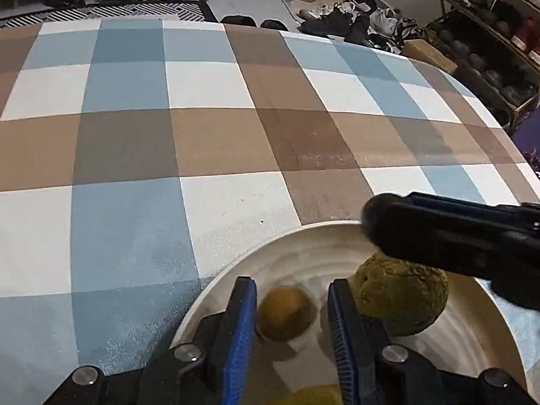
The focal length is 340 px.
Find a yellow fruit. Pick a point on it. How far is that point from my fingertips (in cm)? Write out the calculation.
Where the fingertips would meet: pixel (293, 288), depth ≈ 13.1 cm
Yellow fruit: pixel (284, 316), depth ≈ 14.6 cm
Ahead = object depth − fingertip depth = 14.6 − 13.1 = 1.5 cm
Right of the fingertips ≈ -0.4 cm
Down from the fingertips ≈ 1.7 cm
Total distance = √(ahead² + right² + down²) = √(1.5² + (-0.4)² + 1.7²) = 2.3 cm
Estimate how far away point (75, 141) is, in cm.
18.4
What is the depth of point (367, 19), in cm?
151.6
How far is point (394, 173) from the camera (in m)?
0.263
